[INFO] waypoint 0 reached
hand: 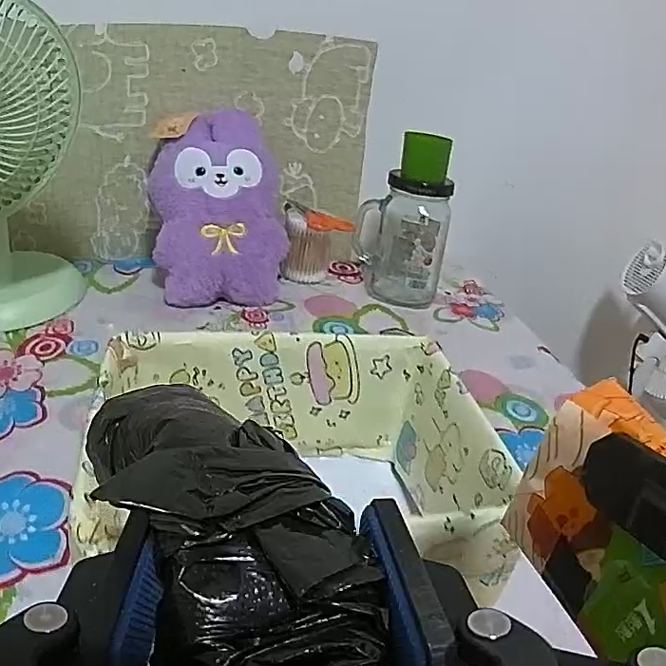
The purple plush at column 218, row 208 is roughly 12.9 centimetres across.
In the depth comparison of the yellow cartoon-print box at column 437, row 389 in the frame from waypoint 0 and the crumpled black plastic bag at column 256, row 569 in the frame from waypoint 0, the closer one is the crumpled black plastic bag.
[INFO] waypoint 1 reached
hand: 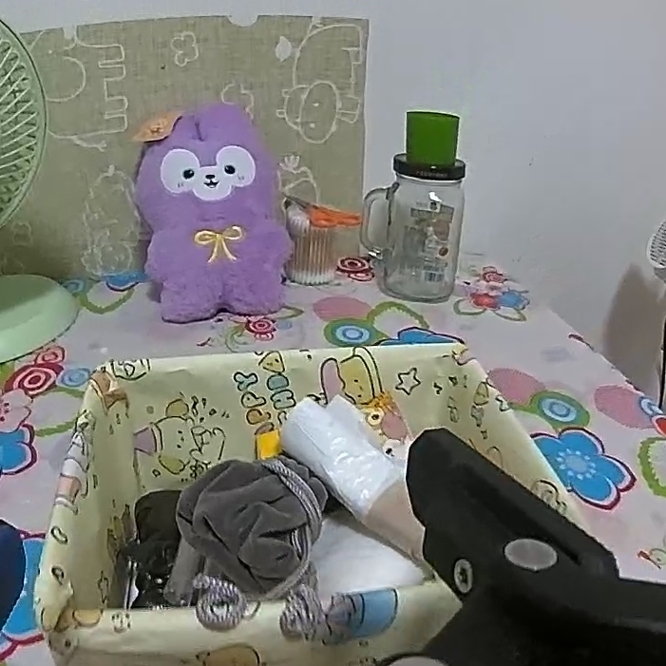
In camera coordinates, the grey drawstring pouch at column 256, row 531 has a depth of 20.6 centimetres.
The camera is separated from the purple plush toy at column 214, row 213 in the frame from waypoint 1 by 51.9 centimetres.
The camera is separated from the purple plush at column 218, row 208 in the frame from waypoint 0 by 56.6 centimetres.
